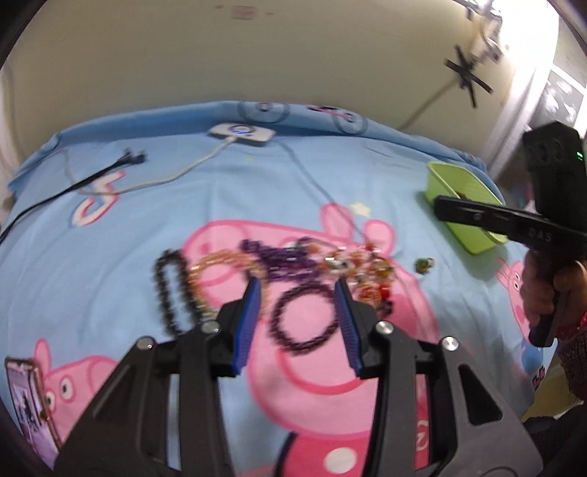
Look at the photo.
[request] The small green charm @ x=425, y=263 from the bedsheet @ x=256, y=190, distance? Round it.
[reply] 20 centimetres
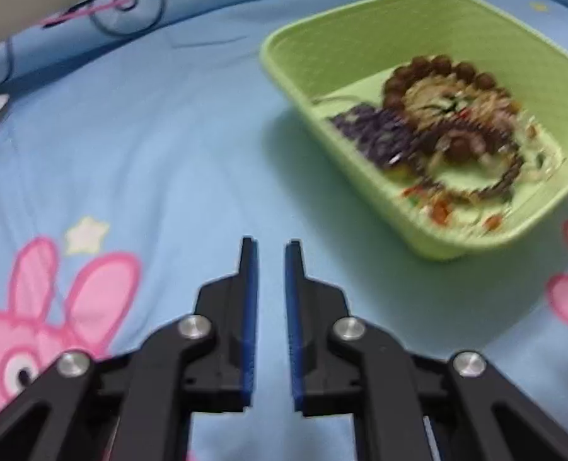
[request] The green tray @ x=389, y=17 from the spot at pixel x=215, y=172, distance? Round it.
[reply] 16 centimetres
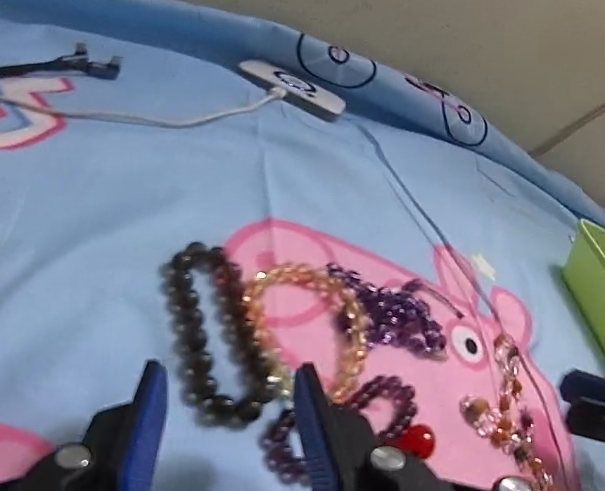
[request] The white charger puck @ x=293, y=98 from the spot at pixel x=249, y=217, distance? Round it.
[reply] 17 centimetres
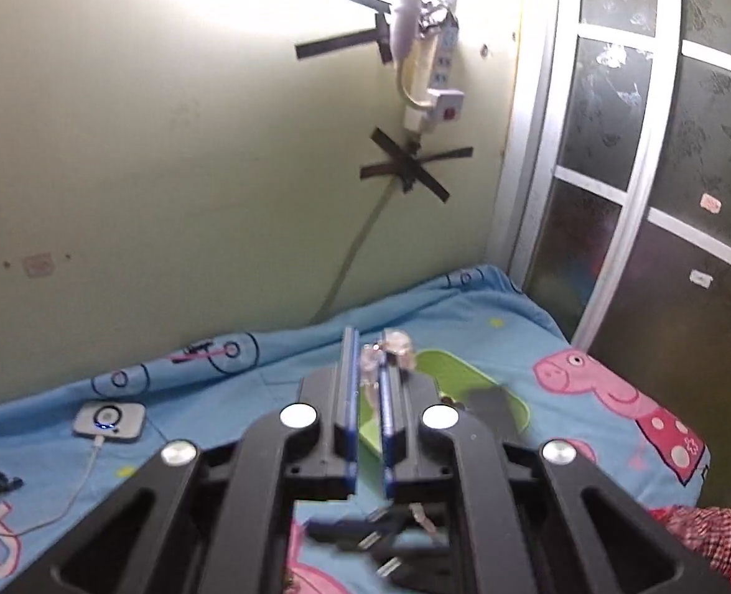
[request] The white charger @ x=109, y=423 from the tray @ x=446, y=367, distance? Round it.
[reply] 44 centimetres
